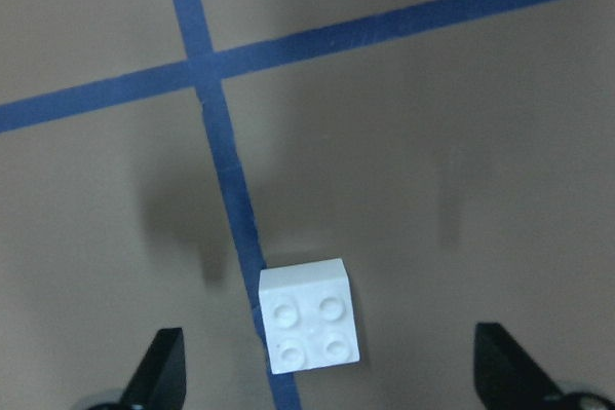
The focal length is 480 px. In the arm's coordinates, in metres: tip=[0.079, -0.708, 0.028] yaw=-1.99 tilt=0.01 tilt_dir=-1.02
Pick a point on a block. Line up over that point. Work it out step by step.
Block: pixel (305, 302)
Going straight down, the gripper lands at: (324, 324)
Offset right in the picture ~ -0.007 m
Offset up in the picture ~ 0.008 m
Picture right, in the arm's axes = (cos(yaw), sin(yaw)) = (cos(-1.99), sin(-1.99)) = (-0.407, -0.913)
Picture up, in the arm's axes = (-sin(yaw), cos(yaw)) = (0.913, -0.407)
Move = offset right * picture right + offset up * picture up = -0.007 * (-0.407, -0.913) + 0.008 * (0.913, -0.407) = (0.010, 0.003) m
Target = tip + move = (0.079, -0.708) + (0.010, 0.003) = (0.089, -0.705) m
Length of the move = sqrt(0.010**2 + 0.003**2) = 0.010 m
Lined up before the move (within 0.02 m)? 0.010 < 0.02, so yes
